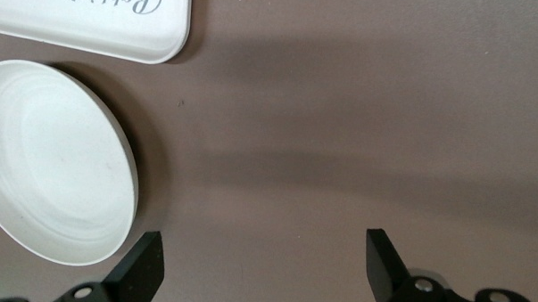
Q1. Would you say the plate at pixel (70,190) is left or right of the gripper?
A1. left

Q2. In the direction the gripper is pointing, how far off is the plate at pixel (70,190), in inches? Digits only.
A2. 6.7

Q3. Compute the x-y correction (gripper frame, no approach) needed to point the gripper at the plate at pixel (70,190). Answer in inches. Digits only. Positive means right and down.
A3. -7.9, 1.5

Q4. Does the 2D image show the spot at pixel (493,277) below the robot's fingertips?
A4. yes

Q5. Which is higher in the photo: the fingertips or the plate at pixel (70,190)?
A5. the plate at pixel (70,190)

